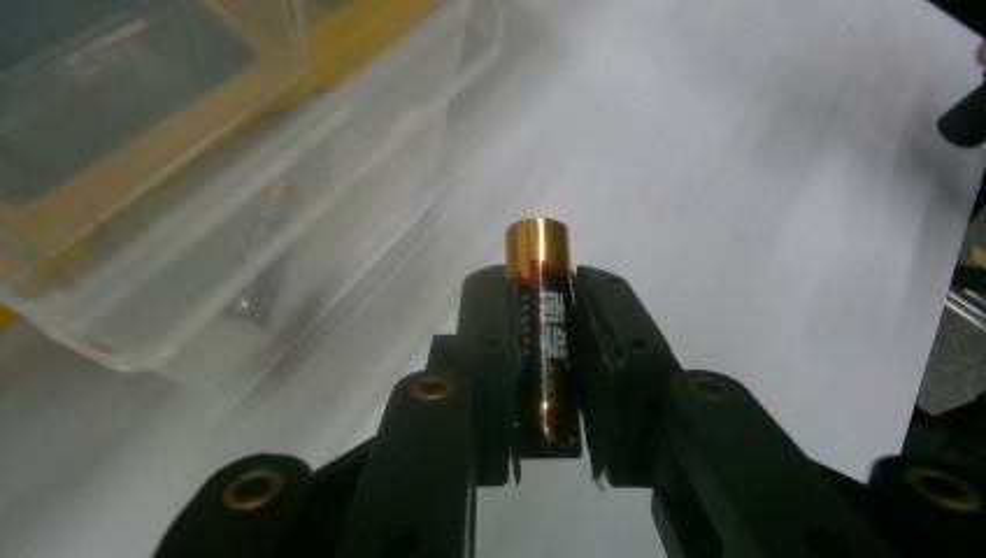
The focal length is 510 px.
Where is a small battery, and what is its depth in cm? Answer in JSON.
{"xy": [538, 270], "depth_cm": 9.4}
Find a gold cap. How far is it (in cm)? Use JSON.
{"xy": [536, 235], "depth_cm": 9.8}
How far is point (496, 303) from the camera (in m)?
0.085
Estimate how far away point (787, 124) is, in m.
0.283
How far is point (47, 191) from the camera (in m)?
0.153
